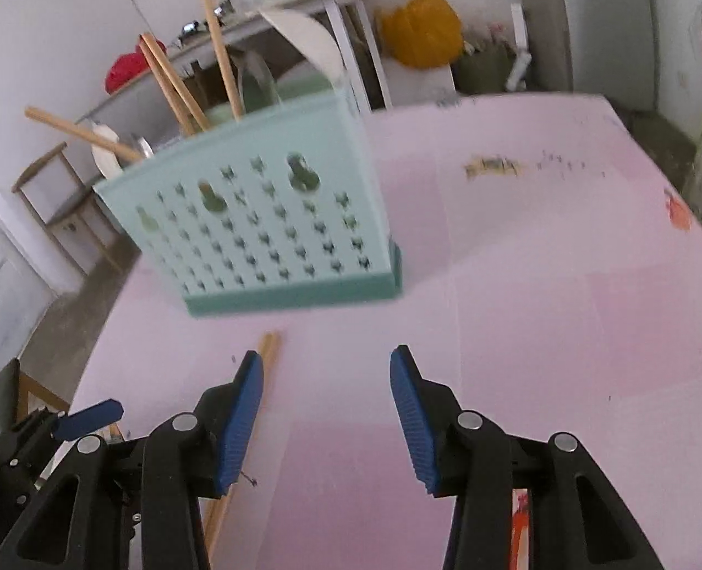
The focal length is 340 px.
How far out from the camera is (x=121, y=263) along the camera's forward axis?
1395 mm

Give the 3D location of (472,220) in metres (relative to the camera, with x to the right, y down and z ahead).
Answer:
(0.103, -0.054, 0.269)

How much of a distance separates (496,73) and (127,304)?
1973mm

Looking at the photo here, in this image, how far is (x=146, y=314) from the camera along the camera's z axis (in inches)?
11.88

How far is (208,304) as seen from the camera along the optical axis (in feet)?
0.870

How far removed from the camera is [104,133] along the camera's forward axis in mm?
191

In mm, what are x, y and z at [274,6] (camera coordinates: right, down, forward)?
(-205, -815, 723)

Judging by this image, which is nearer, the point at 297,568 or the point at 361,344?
the point at 297,568

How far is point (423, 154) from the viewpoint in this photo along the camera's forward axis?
14.22 inches

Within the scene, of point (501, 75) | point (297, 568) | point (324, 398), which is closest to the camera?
point (297, 568)

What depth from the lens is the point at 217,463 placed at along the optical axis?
6.7cm

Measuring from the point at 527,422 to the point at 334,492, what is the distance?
0.360 ft

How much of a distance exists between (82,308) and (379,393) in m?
1.709

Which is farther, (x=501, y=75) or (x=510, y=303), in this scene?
(x=501, y=75)

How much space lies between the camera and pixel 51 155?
1.157 m

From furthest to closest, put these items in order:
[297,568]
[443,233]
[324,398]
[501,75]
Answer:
1. [501,75]
2. [443,233]
3. [324,398]
4. [297,568]

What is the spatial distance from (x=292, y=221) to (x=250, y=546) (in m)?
0.193

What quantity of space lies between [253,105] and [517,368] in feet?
0.693

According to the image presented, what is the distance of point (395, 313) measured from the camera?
0.746 ft

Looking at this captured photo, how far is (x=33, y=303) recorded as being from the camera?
4.298 feet

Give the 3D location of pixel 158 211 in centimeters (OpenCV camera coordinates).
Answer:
(-12.6, -4.8, 19.4)

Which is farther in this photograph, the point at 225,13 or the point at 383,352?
the point at 225,13

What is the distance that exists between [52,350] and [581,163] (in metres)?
1.916
